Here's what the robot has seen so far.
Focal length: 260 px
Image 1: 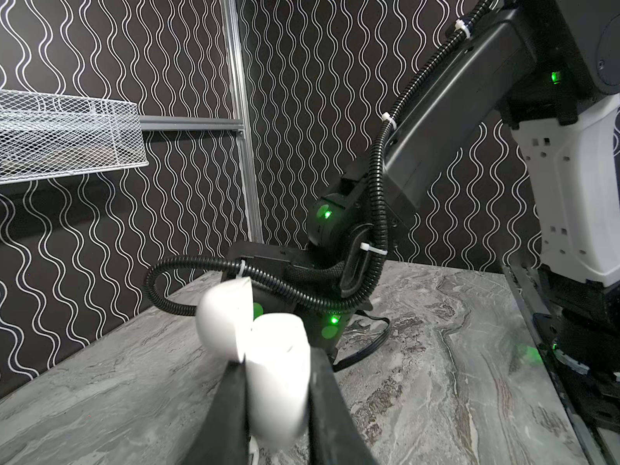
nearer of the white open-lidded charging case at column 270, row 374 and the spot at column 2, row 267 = the white open-lidded charging case at column 270, row 374
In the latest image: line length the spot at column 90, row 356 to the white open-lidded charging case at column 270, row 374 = 56 cm
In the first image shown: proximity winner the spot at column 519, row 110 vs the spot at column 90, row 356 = the spot at column 519, row 110
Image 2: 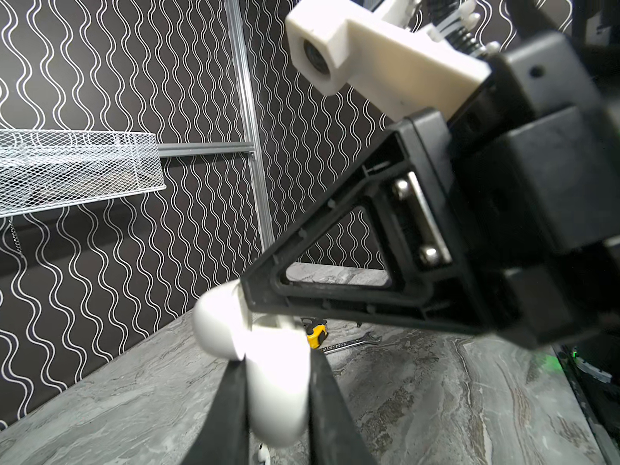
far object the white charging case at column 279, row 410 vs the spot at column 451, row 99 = the spot at column 451, row 99
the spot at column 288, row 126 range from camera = 85 cm
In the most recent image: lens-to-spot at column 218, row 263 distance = 80 cm
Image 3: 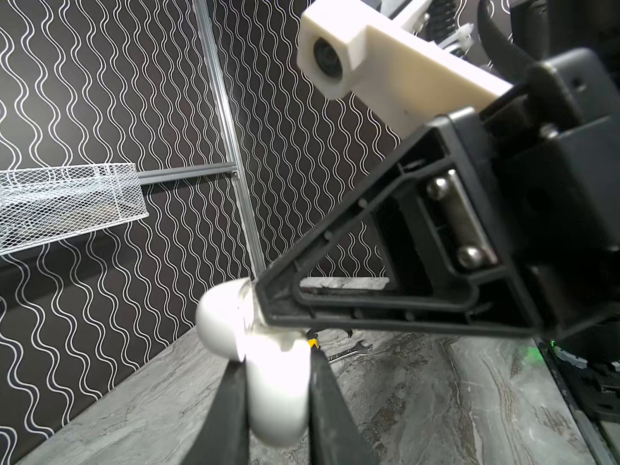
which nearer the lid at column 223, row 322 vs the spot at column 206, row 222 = the lid at column 223, row 322
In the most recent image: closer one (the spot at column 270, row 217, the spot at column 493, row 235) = the spot at column 493, row 235
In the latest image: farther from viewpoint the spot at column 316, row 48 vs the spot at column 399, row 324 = the spot at column 316, row 48
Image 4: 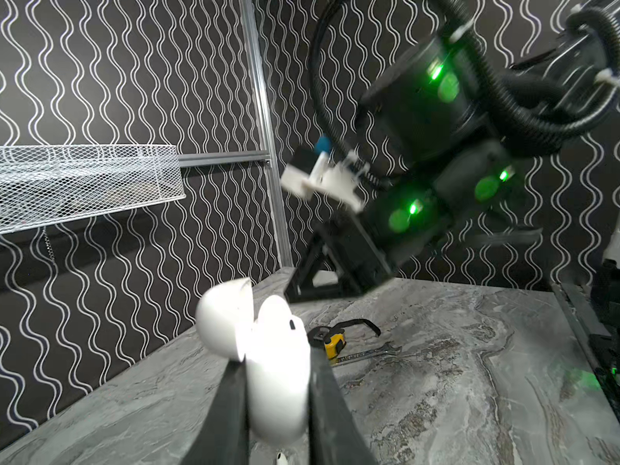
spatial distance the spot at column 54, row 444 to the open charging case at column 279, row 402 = 54 cm
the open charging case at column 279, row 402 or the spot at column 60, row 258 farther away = the spot at column 60, row 258
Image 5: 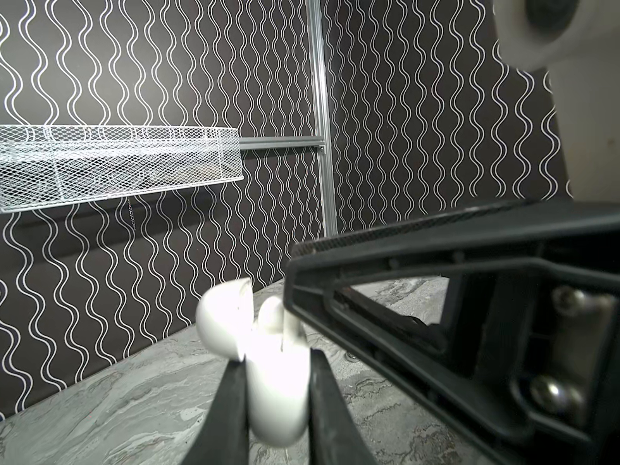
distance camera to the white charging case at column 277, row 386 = 7 cm
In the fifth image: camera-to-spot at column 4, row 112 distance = 37 cm
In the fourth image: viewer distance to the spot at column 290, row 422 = 7 cm
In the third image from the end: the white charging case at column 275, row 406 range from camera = 7 cm
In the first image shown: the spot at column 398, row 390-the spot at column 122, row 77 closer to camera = the spot at column 398, row 390
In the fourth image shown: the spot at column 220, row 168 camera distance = 78 cm
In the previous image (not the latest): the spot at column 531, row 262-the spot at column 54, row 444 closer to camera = the spot at column 54, row 444
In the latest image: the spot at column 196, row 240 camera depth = 64 cm
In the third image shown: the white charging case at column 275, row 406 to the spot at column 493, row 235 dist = 7 cm
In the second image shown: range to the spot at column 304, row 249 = 10 cm
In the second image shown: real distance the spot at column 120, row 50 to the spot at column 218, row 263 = 57 cm
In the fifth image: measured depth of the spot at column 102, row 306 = 50 cm
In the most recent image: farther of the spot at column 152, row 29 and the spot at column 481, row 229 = the spot at column 152, row 29
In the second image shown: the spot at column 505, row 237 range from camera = 7 cm
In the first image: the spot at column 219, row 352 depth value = 8 cm
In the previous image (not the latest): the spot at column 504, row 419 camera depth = 36 cm
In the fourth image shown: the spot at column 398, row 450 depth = 33 cm
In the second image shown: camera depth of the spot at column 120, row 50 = 54 cm
